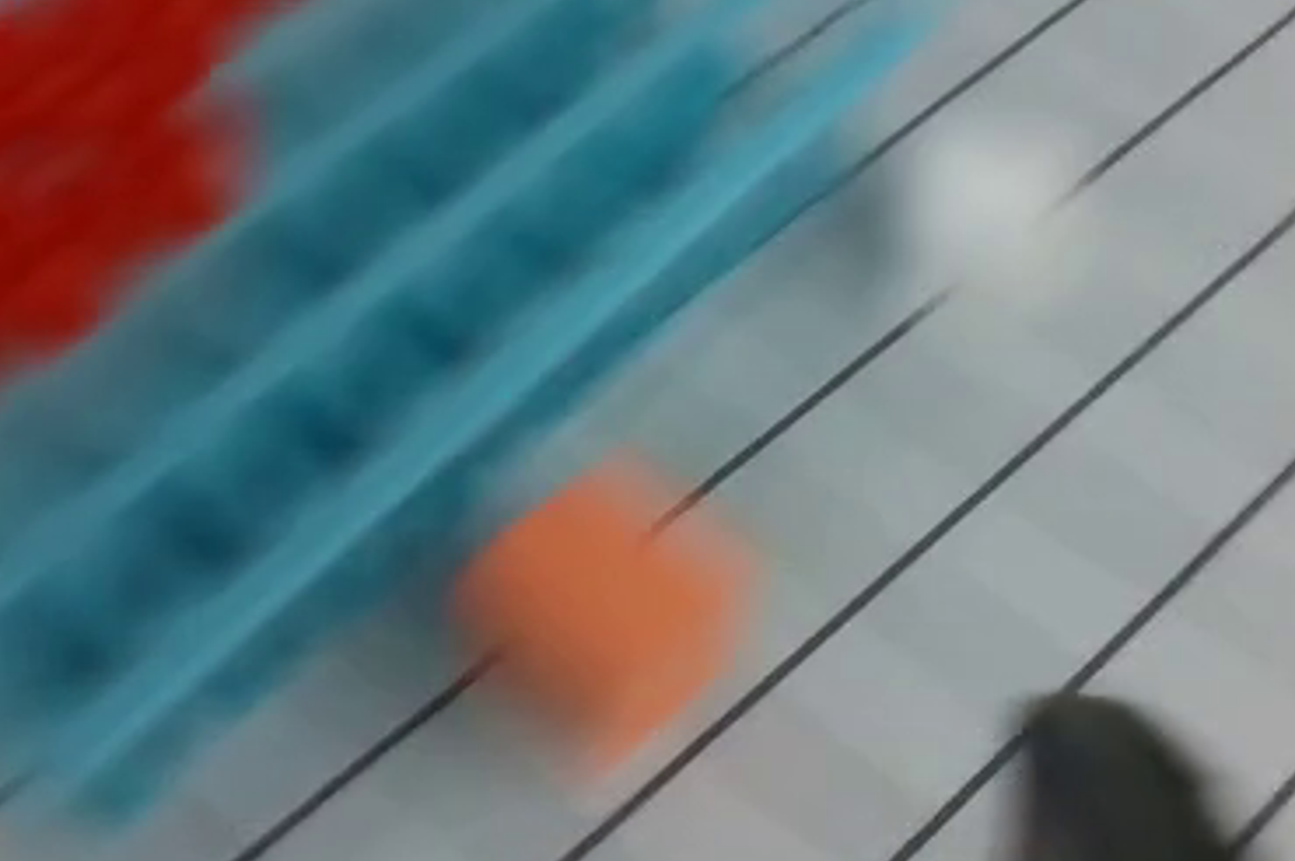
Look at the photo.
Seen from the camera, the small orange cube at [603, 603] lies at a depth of 377 mm.
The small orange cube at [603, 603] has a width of 44 mm.
